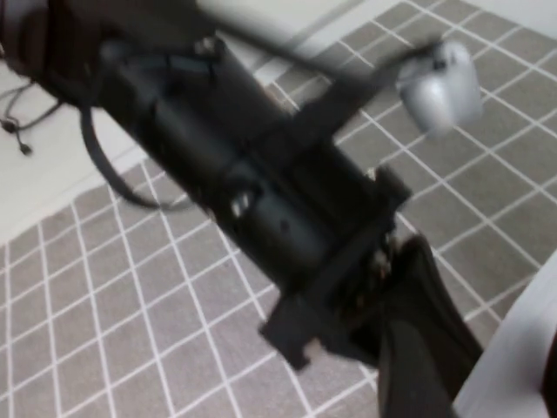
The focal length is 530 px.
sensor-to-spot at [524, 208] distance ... 34 cm
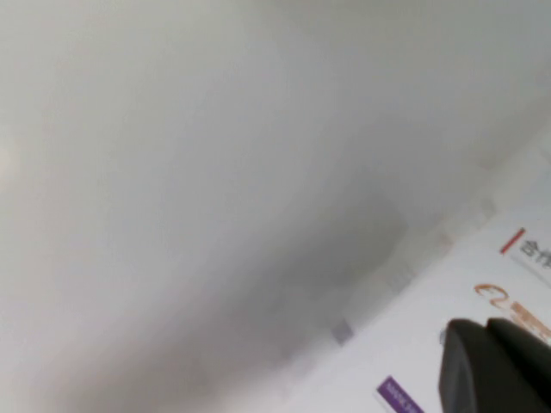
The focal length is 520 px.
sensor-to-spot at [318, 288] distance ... 21 cm
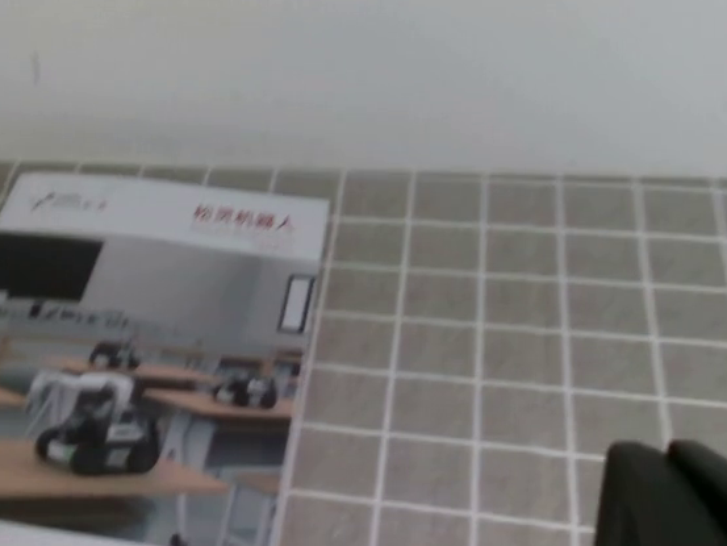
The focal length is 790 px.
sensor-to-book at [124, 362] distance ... 45 cm
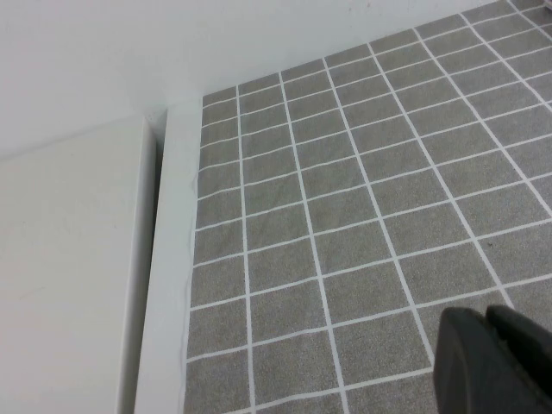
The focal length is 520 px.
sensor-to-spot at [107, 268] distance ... 41 cm
